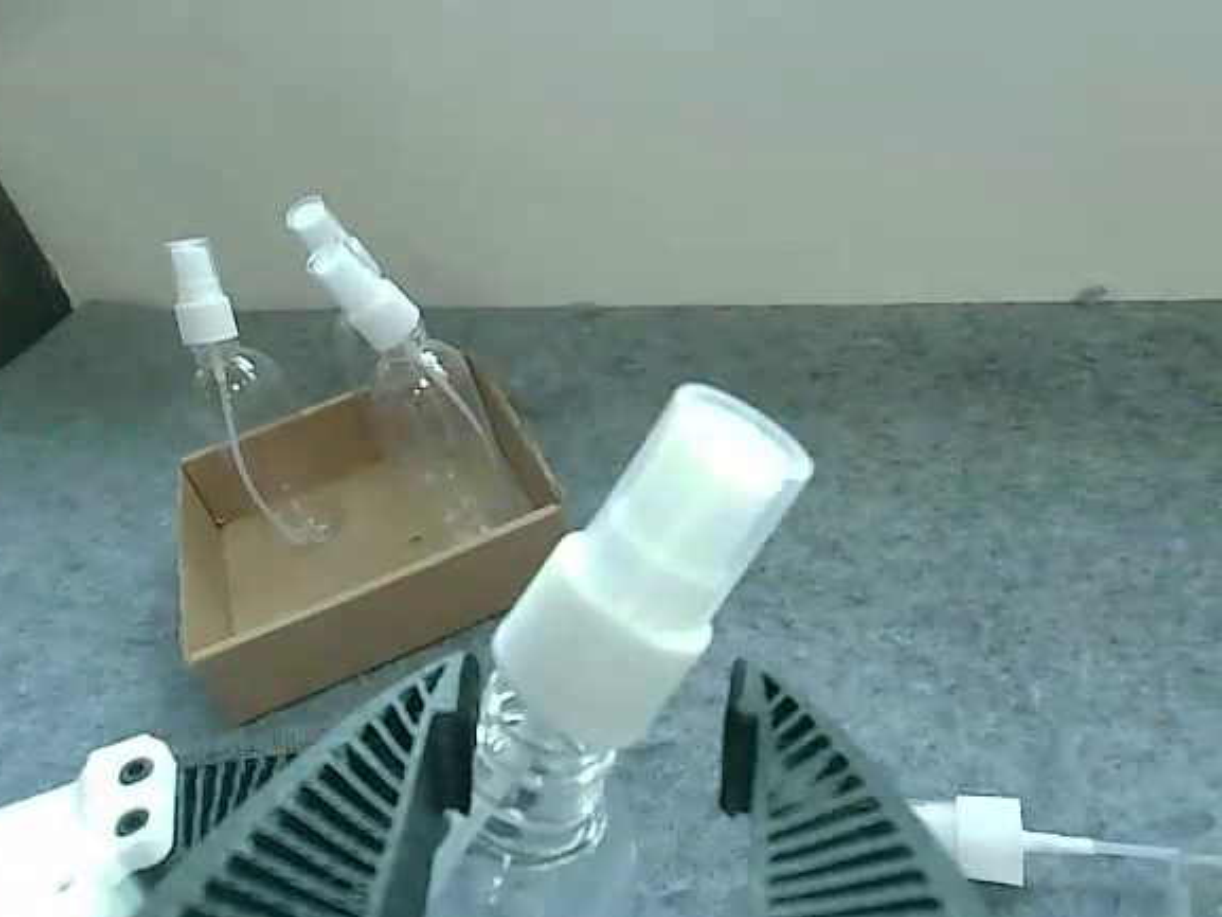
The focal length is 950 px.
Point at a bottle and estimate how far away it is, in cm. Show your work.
Position in the image: (240, 382)
Edges: (187, 240), (304, 542)
Span in pixels = √((304 - 187)² + (542 - 240)²) = 324 px
Actual span ≈ 14.0 cm
Depth = focal length × actual span / span in pixels = 950 × 14.0 / 324 = 41.0 cm
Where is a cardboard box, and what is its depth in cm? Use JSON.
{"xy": [282, 619], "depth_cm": 35.2}
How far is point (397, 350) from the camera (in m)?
0.363
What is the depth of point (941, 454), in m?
0.385
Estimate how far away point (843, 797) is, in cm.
9.6
